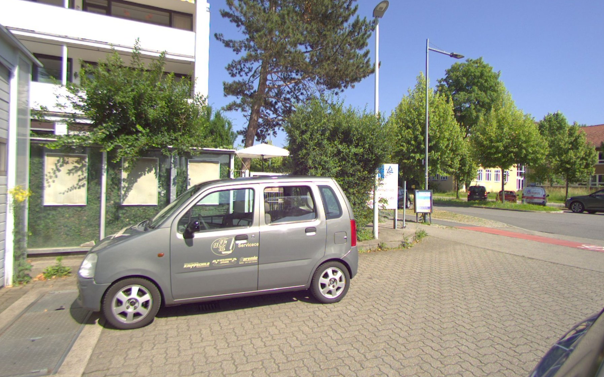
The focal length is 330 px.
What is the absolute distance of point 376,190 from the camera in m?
8.24

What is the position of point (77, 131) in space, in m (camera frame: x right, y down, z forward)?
(-3.97, -0.97, 5.79)

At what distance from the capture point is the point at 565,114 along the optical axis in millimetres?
48995

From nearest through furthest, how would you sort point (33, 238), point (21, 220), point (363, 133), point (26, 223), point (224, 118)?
1. point (21, 220)
2. point (26, 223)
3. point (33, 238)
4. point (363, 133)
5. point (224, 118)

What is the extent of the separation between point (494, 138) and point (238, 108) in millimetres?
19319

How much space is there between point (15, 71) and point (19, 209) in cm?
192

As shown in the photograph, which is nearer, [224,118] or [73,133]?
[73,133]

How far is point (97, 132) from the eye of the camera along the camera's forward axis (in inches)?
212

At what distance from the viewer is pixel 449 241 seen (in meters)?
8.80

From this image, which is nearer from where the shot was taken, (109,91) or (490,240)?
(109,91)

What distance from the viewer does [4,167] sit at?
4613 millimetres

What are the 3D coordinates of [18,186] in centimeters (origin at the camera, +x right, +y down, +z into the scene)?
(-410, -3, 476)

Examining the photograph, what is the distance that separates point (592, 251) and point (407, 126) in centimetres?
1466

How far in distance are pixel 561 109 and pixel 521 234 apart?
50520 millimetres

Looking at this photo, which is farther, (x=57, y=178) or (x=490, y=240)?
(x=490, y=240)

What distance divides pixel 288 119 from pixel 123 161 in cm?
335

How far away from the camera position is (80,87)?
524 cm

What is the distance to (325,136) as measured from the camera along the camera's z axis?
7178mm

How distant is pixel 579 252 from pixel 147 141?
9.77 meters

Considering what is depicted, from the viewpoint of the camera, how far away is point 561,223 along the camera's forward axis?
1594cm

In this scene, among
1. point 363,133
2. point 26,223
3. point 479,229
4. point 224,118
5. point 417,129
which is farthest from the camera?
point 417,129

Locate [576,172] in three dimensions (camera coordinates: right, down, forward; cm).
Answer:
(2192, -128, 2688)

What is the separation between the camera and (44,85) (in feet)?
37.1
